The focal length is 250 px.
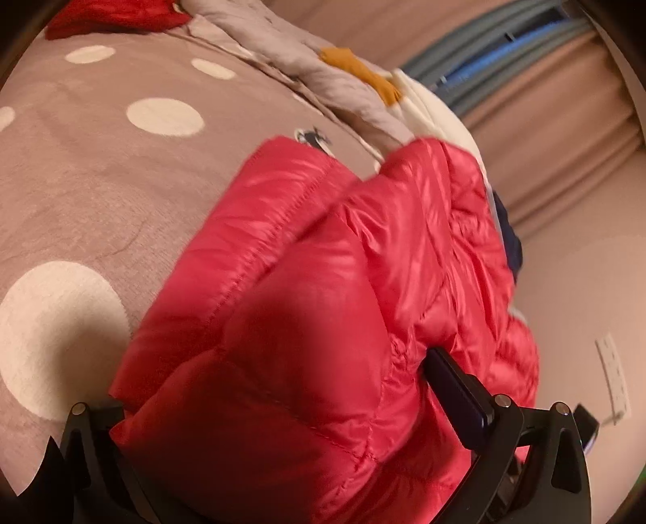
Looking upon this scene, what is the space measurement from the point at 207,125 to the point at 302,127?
154mm

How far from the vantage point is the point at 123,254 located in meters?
0.083

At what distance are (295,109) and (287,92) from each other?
7.0cm

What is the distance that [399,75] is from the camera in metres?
0.473

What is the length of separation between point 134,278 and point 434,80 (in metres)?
1.355

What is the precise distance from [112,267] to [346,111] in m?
0.449

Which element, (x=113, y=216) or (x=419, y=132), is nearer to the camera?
(x=113, y=216)

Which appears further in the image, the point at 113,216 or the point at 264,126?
the point at 264,126

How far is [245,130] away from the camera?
0.195 m

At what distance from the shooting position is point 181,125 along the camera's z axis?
142 mm

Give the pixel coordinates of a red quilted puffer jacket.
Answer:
(323, 289)

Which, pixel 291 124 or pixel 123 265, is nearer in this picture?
pixel 123 265

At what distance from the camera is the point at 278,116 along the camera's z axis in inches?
10.07

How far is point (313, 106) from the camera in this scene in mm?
369

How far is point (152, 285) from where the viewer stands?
0.089 meters

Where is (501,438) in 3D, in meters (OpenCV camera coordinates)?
(0.051, 0.046, 0.046)

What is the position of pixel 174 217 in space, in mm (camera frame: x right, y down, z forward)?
(-77, -31, 110)

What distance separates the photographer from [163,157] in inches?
4.72
